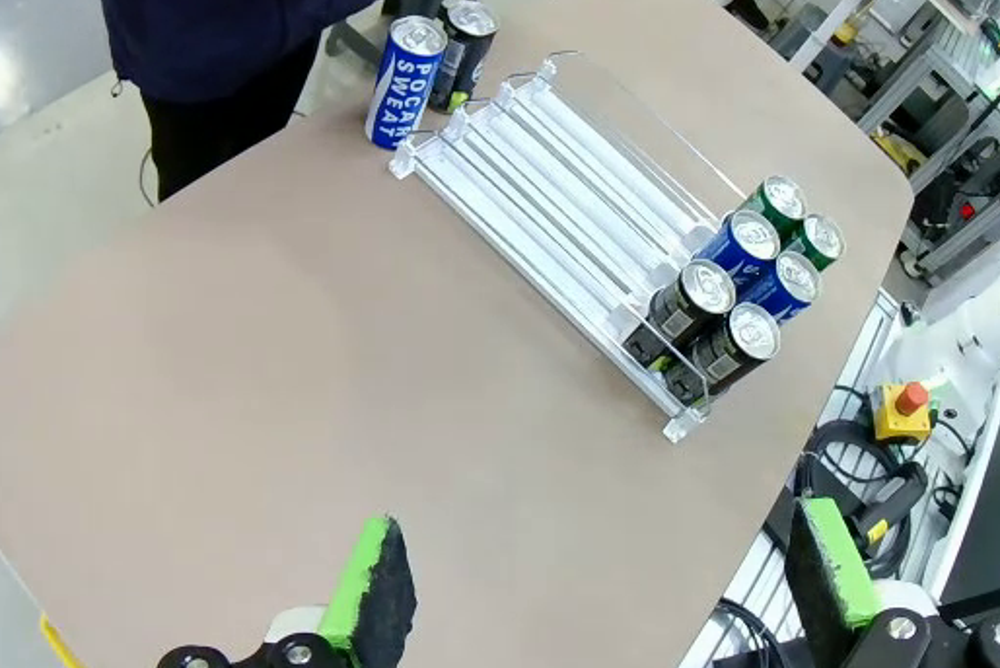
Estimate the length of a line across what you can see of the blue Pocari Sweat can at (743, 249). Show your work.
Physical size ≈ 5.3 cm
Opposite edges: (720, 230), (767, 268)
Apparent size = √((767 − 720)² + (268 − 230)²) = 60 px
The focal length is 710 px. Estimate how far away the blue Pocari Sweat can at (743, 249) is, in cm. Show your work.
Depth = focal length × physical size / apparent size = 710 × 5.3 / 60 = 62.7 cm
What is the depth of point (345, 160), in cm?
64.7
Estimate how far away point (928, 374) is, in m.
0.949
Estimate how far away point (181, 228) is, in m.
0.554
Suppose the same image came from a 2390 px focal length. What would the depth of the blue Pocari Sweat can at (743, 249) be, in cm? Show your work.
Depth = focal length × physical size / apparent size = 2390 × 5.3 / 60 = 211.1 cm
